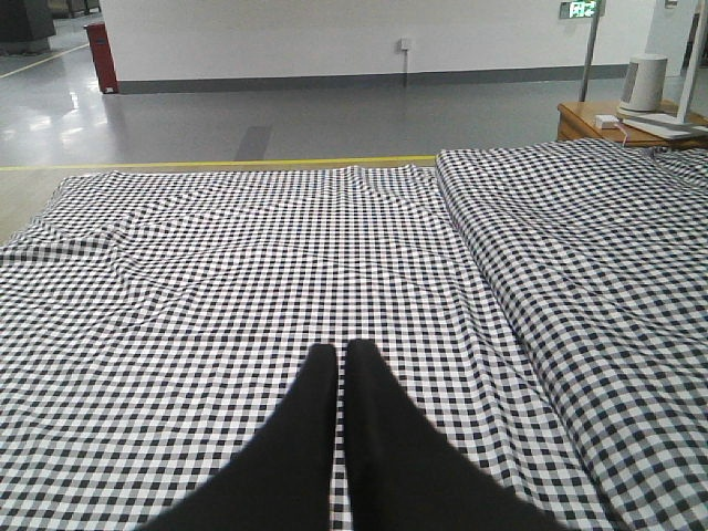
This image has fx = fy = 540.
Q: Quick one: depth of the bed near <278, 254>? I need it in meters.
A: 1.105 m.
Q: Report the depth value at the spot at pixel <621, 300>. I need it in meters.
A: I'd say 0.796 m.
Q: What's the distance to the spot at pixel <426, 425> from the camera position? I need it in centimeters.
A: The spot at pixel <426, 425> sits about 8.2 cm away.
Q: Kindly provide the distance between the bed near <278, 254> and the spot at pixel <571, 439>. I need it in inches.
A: They're about 25.2 in apart.
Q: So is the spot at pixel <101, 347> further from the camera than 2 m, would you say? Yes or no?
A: no
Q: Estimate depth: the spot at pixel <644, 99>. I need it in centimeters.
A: 185.0 cm or so.
